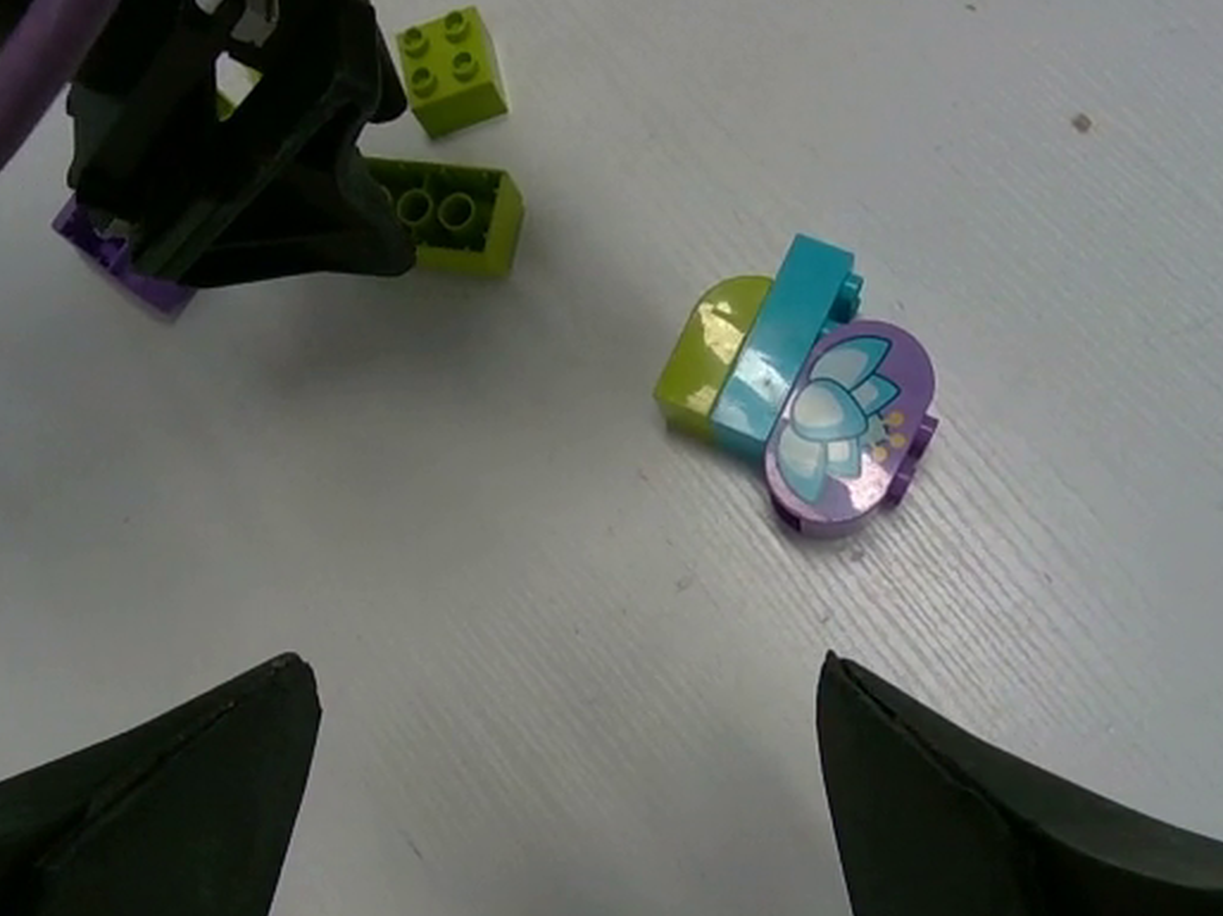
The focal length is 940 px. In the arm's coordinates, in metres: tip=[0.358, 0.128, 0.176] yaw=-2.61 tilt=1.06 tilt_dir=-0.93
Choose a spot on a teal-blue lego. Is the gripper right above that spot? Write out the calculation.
Teal-blue lego: pixel (812, 298)
Spot straight below the gripper: (685, 702)
Offset right in the image: about 0.044 m
Offset up in the image: about 0.119 m
Image right, in the arm's axes = (cos(yaw), sin(yaw)) = (cos(-2.61), sin(-2.61)) = (-0.862, -0.507)
Image up, in the arm's axes = (-sin(yaw), cos(yaw)) = (0.507, -0.862)
Move = offset right * image right + offset up * image up = 0.044 * (-0.862, -0.507) + 0.119 * (0.507, -0.862) = (0.022, -0.125) m
Target = tip + move = (0.358, 0.128) + (0.022, -0.125) = (0.380, 0.003) m
Distance to move = sqrt(0.022^2 + (-0.125)^2) = 0.127 m
Lined up (within 0.02 m)? 0.127 >= 0.02, so no
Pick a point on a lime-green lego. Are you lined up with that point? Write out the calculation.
Lime-green lego: pixel (458, 210)
Spot straight below the gripper: (685, 702)
Offset right in the image: about -0.076 m
Offset up in the image: about 0.170 m
Image right, in the arm's axes = (cos(yaw), sin(yaw)) = (cos(-2.61), sin(-2.61)) = (-0.862, -0.507)
Image up, in the arm's axes = (-sin(yaw), cos(yaw)) = (0.507, -0.862)
Move = offset right * image right + offset up * image up = -0.076 * (-0.862, -0.507) + 0.170 * (0.507, -0.862) = (0.152, -0.108) m
Target = tip + move = (0.358, 0.128) + (0.152, -0.108) = (0.510, 0.020) m
Distance to move = sqrt(0.152^2 + (-0.108)^2) = 0.186 m
Lined up (within 0.02 m)? 0.186 >= 0.02, so no
